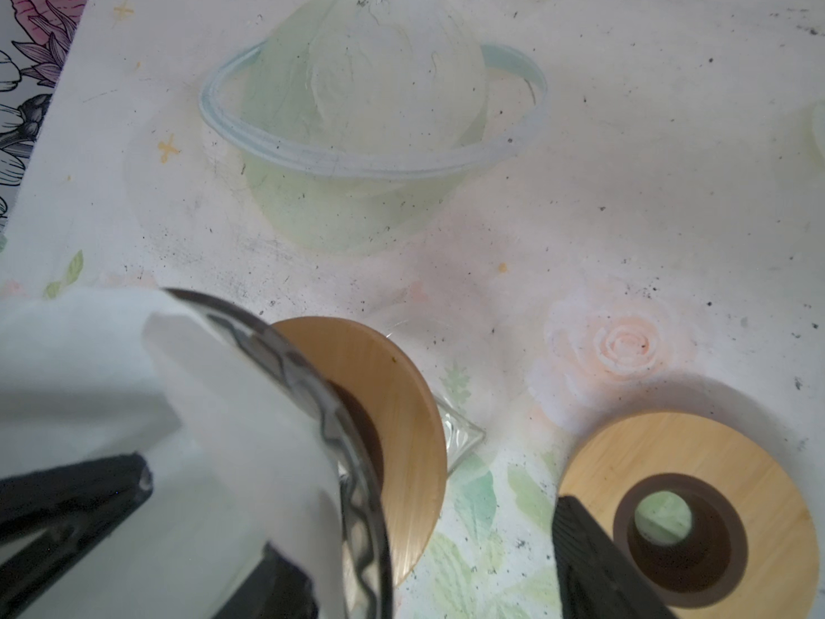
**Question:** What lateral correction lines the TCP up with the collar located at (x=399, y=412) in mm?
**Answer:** left by 13 mm

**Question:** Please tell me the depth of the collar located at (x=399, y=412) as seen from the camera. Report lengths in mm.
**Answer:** 130 mm

